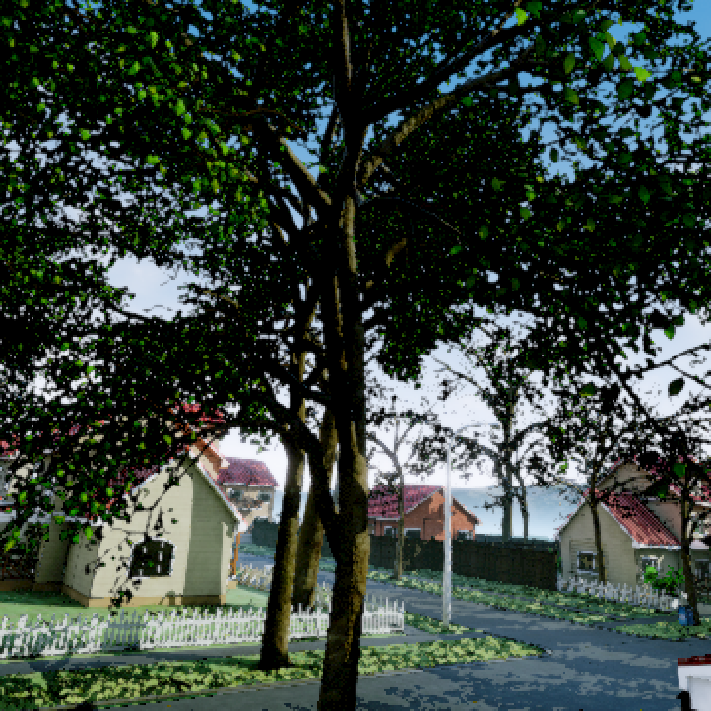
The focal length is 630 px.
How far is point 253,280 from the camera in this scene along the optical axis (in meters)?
27.8

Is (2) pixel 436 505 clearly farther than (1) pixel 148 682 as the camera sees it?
Yes

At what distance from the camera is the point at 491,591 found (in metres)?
42.7

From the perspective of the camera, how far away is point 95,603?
27.5 metres

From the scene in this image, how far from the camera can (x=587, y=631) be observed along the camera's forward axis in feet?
101

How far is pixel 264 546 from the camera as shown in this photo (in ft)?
228

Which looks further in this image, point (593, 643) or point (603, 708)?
point (593, 643)

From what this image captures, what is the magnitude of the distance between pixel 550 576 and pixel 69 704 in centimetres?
3499

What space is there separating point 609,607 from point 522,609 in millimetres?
5938

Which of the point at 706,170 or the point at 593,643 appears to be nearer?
the point at 706,170

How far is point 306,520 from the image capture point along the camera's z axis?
99.0 ft

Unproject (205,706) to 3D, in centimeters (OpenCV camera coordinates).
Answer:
(-357, 823, 1652)

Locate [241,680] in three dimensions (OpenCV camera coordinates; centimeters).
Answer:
(-311, 873, 1878)

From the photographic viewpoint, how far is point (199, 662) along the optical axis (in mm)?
20160

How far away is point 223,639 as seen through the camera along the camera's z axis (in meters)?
23.3

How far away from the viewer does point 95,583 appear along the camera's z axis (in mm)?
27559

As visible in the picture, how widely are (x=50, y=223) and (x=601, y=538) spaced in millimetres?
41663

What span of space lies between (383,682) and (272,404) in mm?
10477

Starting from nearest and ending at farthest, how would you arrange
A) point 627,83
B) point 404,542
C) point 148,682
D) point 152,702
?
point 627,83, point 152,702, point 148,682, point 404,542

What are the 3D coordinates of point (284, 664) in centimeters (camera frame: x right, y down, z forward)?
(-209, 901, 2030)

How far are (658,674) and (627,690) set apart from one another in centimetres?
319

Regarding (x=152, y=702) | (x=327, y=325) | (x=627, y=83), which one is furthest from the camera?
(x=152, y=702)

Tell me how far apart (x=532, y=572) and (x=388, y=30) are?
4156 centimetres
